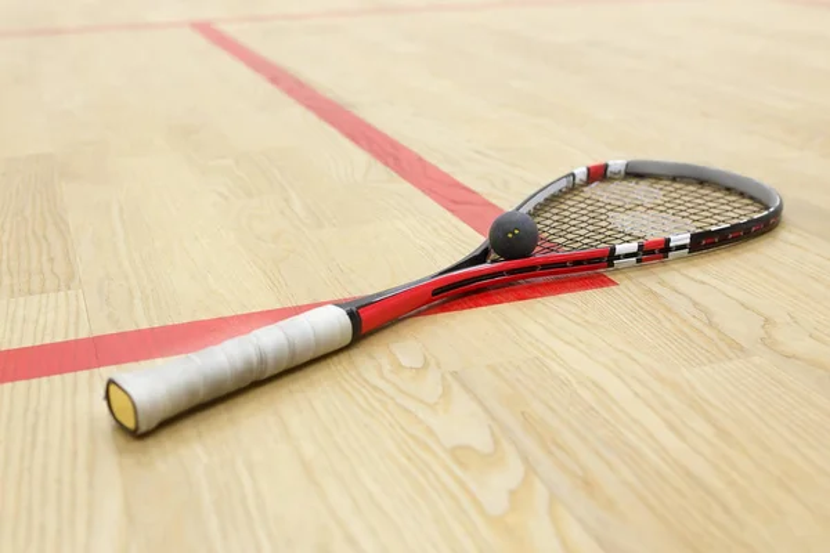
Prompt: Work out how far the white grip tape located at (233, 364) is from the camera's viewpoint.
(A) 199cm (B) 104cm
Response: (B) 104cm

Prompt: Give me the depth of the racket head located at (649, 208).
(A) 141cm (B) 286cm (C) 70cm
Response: (A) 141cm

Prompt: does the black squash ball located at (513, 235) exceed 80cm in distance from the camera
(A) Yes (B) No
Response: (A) Yes

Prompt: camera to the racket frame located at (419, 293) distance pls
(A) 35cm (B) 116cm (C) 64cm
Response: (B) 116cm

